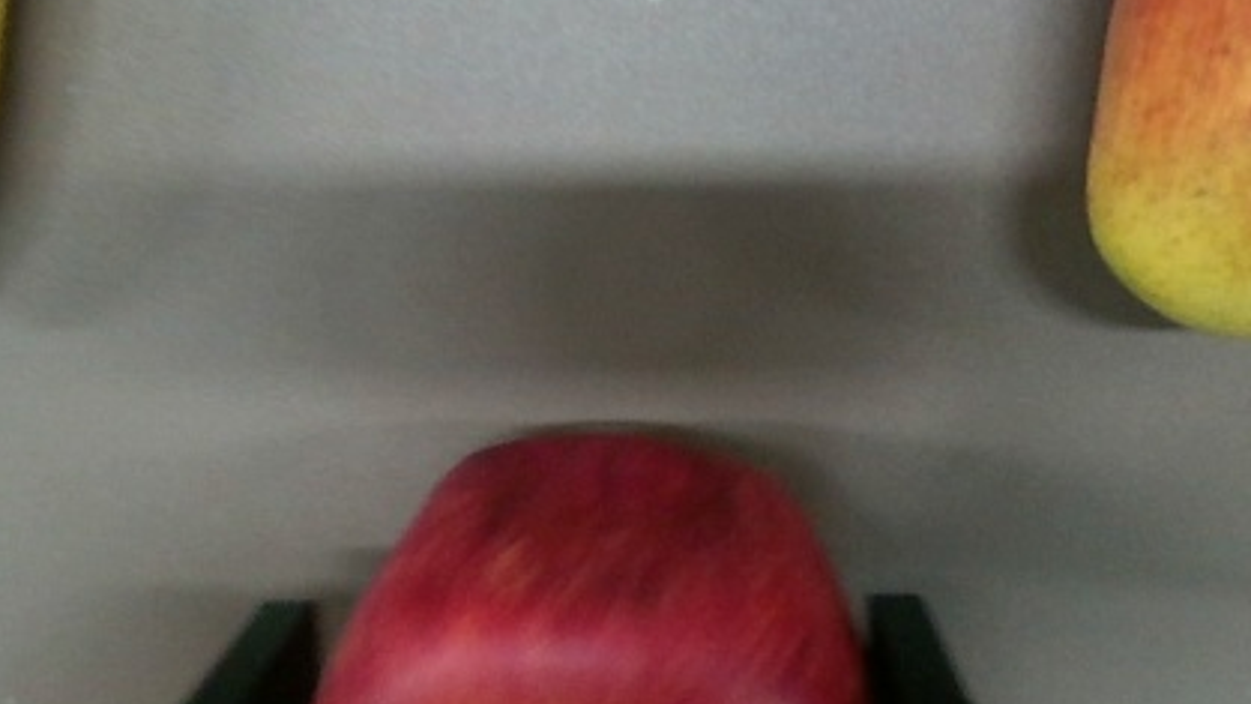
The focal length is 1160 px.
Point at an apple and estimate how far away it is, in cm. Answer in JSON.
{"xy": [594, 699], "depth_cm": 11.6}
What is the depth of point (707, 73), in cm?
16.1
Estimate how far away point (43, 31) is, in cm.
16.1
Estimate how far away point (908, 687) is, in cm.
12.8
